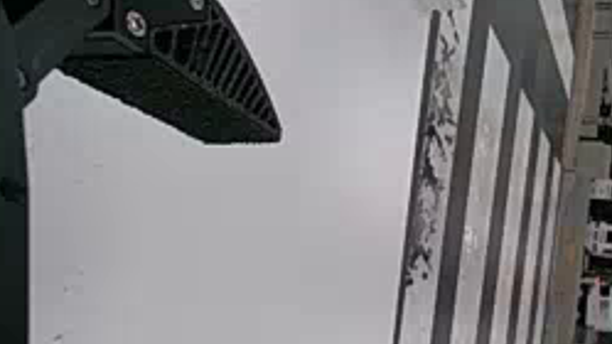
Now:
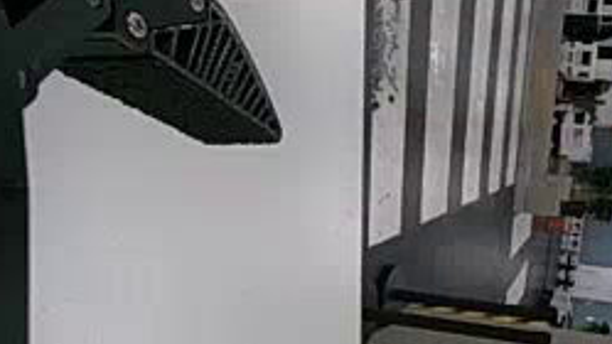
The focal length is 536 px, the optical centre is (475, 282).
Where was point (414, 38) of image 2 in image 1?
[450, 223]
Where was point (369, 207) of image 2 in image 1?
out of view
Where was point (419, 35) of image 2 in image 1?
[454, 221]
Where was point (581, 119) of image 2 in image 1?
[606, 291]
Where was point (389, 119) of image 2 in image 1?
[421, 295]
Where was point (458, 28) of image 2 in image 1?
[491, 213]
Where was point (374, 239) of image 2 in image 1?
out of view
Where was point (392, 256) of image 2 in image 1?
out of view
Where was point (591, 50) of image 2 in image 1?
out of view
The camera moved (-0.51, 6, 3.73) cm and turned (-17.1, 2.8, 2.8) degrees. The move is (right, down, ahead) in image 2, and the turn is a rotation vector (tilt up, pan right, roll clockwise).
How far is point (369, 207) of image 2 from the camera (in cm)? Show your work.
In image 1: out of view, so can't triangulate
Depth ≈ 244.9 cm
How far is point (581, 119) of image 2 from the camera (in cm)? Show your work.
In image 1: (606, 291)
Lens distortion: small
With the camera's turn undone = (606, 291) rotated by (17.1, -2.8, -2.8) degrees = (580, 122)
Shift in y = 122 - 119 = 3 px, too small to triangulate
Depth ≈ 893.8 cm
